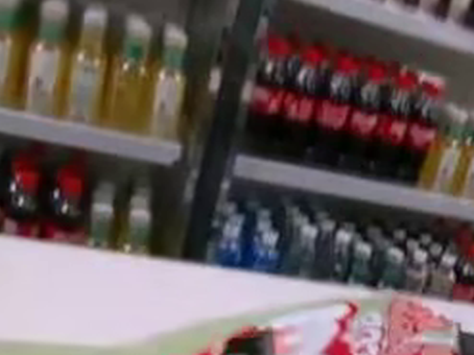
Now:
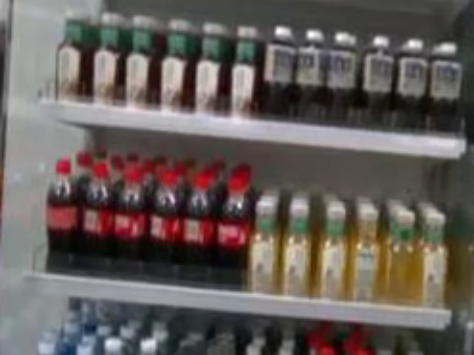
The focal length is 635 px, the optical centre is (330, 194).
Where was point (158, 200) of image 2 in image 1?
out of view
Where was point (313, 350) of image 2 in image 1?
[18, 174]
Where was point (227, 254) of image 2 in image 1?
out of view
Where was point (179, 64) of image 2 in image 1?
out of view
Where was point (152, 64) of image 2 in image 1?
out of view
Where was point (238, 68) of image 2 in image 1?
out of view
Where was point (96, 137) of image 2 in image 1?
out of view
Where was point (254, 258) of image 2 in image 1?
out of view
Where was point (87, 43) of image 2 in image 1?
out of view
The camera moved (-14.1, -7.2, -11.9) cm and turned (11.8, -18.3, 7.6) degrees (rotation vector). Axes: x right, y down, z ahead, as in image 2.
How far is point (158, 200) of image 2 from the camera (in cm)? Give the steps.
Same point in image 1: out of view, so can't triangulate
Depth by eye ≈ 132.5 cm
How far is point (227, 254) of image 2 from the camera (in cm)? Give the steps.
Same point in image 1: out of view, so can't triangulate
Depth by eye ≈ 133.8 cm
